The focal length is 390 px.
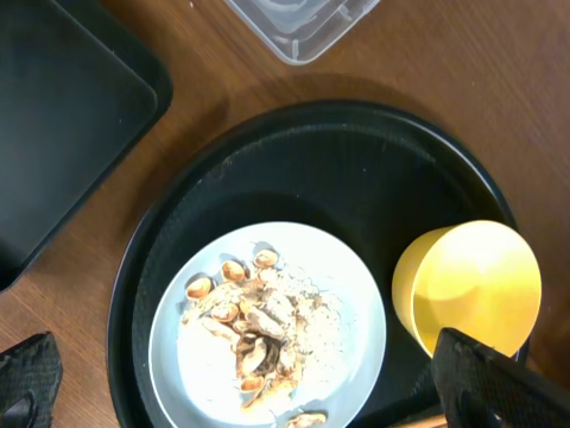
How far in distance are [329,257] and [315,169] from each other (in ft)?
0.236

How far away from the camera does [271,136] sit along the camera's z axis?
299 millimetres

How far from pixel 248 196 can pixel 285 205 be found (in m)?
0.031

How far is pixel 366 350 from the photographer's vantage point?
1.080 feet

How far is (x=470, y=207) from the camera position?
36.3 centimetres

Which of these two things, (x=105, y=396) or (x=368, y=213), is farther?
(x=368, y=213)

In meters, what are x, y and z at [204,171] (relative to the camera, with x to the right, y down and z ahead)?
(-0.060, -0.031, 0.284)

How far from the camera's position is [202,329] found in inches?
11.40

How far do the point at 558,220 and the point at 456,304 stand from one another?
146 millimetres

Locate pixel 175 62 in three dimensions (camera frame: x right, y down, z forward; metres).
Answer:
(-0.082, -0.112, 0.279)

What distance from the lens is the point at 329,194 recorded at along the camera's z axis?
0.322 m

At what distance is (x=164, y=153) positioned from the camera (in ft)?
0.919

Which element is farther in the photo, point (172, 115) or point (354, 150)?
point (354, 150)

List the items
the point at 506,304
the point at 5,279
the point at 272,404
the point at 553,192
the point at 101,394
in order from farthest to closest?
the point at 553,192 → the point at 506,304 → the point at 272,404 → the point at 101,394 → the point at 5,279

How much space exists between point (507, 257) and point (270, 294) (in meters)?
0.200

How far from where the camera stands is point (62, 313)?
26.2 cm

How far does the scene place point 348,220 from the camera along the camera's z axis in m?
0.329

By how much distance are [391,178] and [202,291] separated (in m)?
0.184

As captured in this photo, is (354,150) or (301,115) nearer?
(301,115)

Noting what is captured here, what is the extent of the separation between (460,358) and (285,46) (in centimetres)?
27.2

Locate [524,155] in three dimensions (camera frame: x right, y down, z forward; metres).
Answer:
(0.228, -0.056, 0.388)

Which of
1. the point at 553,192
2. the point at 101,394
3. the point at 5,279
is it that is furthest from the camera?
the point at 553,192

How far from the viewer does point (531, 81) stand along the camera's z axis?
1.267 feet
